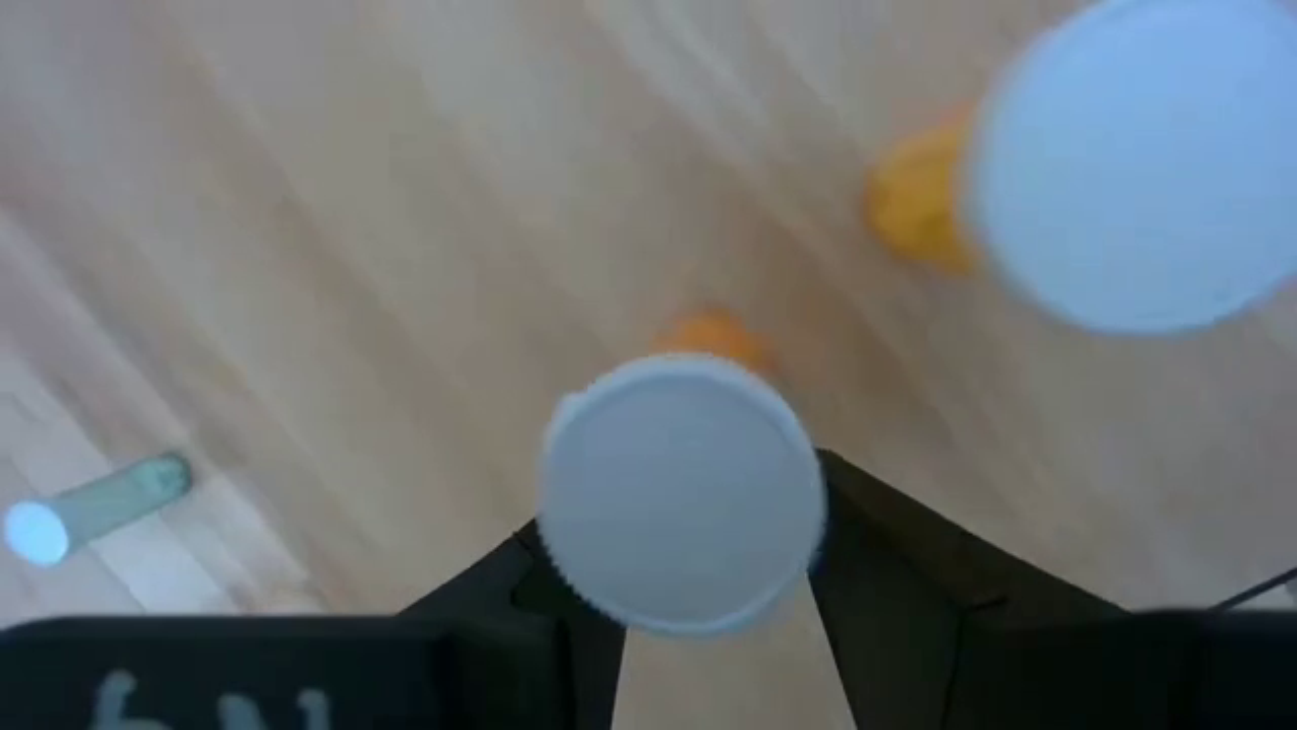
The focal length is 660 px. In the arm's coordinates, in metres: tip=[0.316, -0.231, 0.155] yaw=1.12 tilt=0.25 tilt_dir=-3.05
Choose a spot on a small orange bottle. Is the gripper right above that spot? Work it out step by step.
Small orange bottle: at (685, 493)
Going straight down, the gripper lands at: (720, 478)
Gap right in the image ≈ -0.002 m
Gap up in the image ≈ 0.015 m, after correcting for the viewing angle (in raw pixels, the point is below the landing spot)
Image right, in the arm's axes = (cos(yaw), sin(yaw)) = (cos(1.12), sin(1.12)) = (0.436, 0.900)
Image up, in the arm's axes = (-sin(yaw), cos(yaw)) = (-0.900, 0.436)
Move = gap right · image right + gap up · image up = -0.002 · (0.436, 0.900) + 0.015 · (-0.900, 0.436) = (-0.014, 0.005) m
Goal = tip + move = (0.316, -0.231) + (-0.014, 0.005) = (0.302, -0.226) m
Length of the move = √((-0.014)² + 0.005²) = 0.015 m
Lined up (within 0.02 m)? 0.015 < 0.02, so yes
